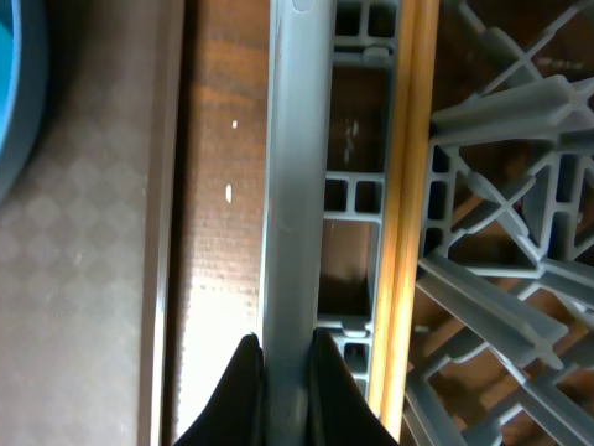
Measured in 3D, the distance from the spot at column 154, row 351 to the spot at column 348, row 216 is 10.8 centimeters.
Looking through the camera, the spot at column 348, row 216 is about 16.8 centimeters away.
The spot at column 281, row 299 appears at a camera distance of 7.7 centimeters.
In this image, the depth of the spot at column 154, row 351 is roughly 18.2 centimeters.
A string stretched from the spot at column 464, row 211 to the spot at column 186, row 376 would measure 14.5 centimeters.
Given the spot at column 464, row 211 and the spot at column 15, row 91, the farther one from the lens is the spot at column 464, row 211.
